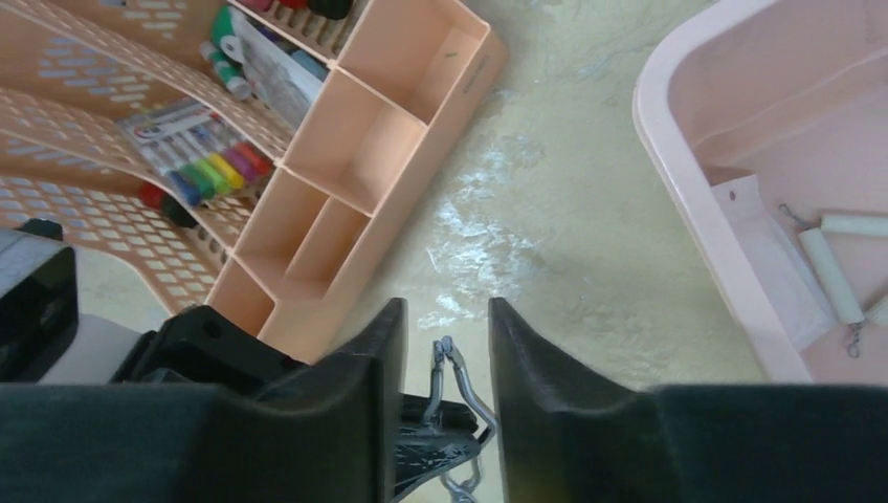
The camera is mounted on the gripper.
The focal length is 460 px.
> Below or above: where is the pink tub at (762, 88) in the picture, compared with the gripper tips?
In the picture, the pink tub at (762, 88) is above the gripper tips.
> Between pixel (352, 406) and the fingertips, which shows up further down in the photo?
Pixel (352, 406) is further down in the photo.
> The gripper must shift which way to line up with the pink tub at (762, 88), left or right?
Easy: right.
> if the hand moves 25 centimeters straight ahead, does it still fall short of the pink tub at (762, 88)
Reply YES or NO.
NO
